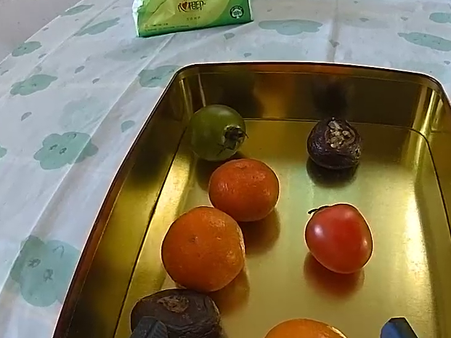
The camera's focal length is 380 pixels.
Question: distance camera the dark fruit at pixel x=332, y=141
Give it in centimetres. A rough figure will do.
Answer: Its depth is about 22 cm.

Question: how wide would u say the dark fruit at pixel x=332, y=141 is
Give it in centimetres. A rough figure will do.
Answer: That'd be about 3 cm.

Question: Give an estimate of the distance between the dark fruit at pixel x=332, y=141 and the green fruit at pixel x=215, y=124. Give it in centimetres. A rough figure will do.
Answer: About 7 cm.

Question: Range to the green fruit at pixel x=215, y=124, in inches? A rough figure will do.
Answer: Somewhere near 9 in.

